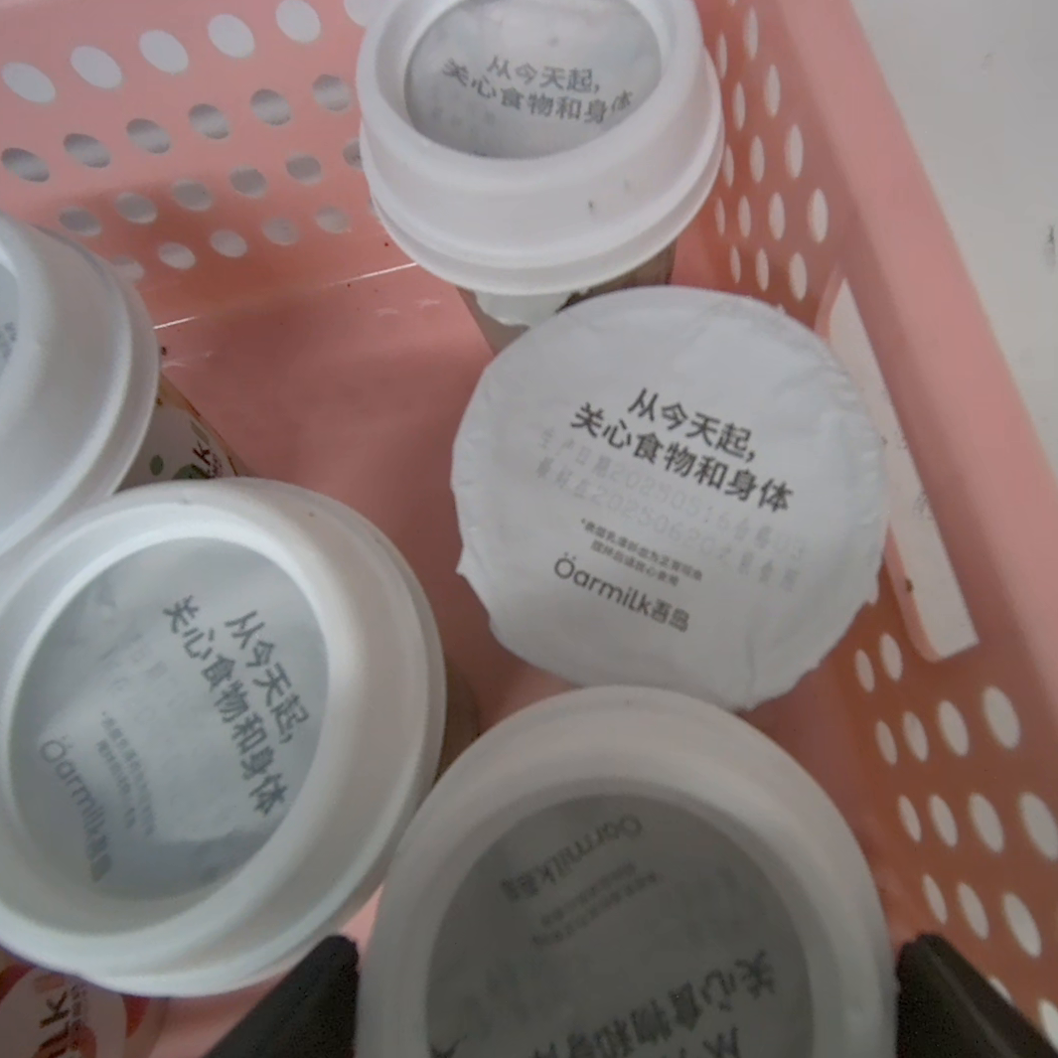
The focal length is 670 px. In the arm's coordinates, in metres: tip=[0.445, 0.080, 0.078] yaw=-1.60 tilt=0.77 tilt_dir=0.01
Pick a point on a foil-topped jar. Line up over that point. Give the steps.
Foil-topped jar: at (665, 491)
Spot straight below the gripper: (636, 910)
Gap right in the image ≈ 0.006 m
Gap up in the image ≈ 0.067 m
Image right, in the arm's axes = (cos(yaw), sin(yaw)) = (cos(-1.60), sin(-1.60)) = (-0.029, -1.000)
Image up, in the arm's axes = (-sin(yaw), cos(yaw)) = (1.000, -0.029)
Move = gap right × image right + gap up × image up = 0.006 × (-0.029, -1.000) + 0.067 × (1.000, -0.029) = (0.067, -0.008) m
Target = tip + move = (0.445, 0.080) + (0.067, -0.008) = (0.512, 0.072) m
Distance to move = √(0.067² + (-0.008)²) = 0.067 m
Lined up already (within 0.02 m)? 0.067 ≥ 0.02, so no
